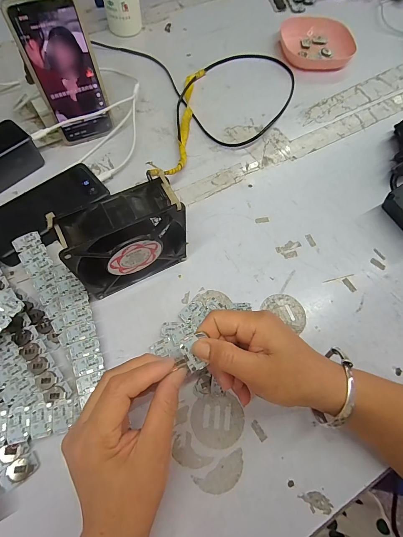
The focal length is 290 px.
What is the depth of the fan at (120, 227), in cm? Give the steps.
Edges: (64, 264), (184, 206)
True size ~ 14.6 cm
Size in the image = sqrt((184 - 64)**2 + (264 - 206)**2) = 133 px
Distance = focal length * true size / size in the image = 290 * 14.6 / 133 = 31.8 cm
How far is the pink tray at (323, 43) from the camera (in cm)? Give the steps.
Edges: (280, 43), (356, 43)
True size ~ 14.8 cm
Size in the image = 356 - 280 = 76 px
Distance = focal length * true size / size in the image = 290 * 14.8 / 76 = 56.5 cm
